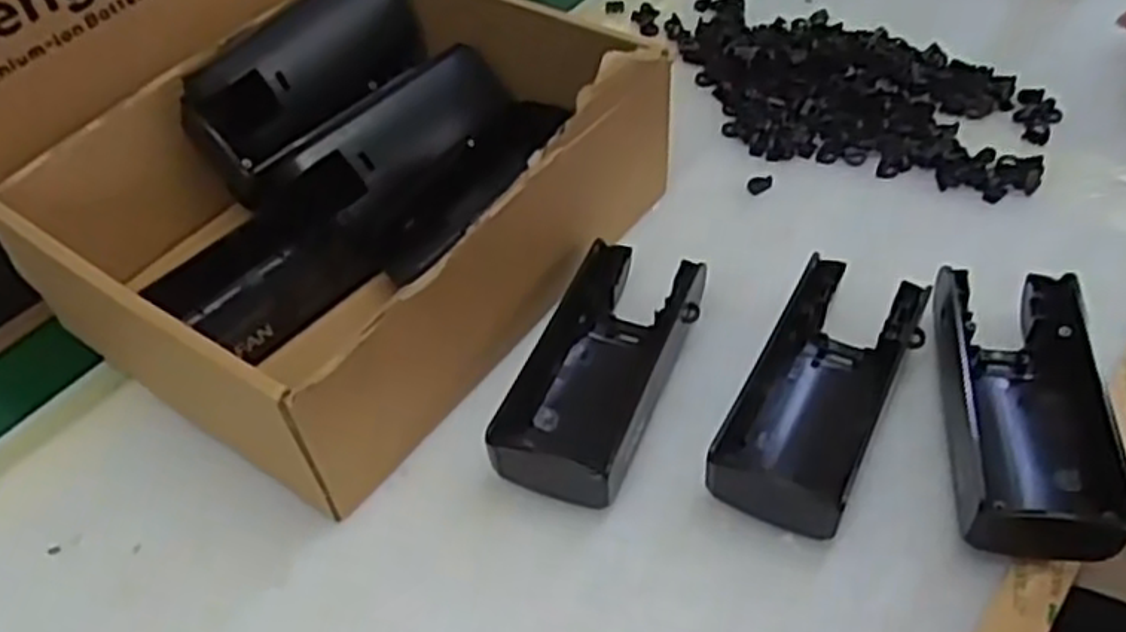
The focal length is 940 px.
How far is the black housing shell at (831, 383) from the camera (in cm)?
32.6
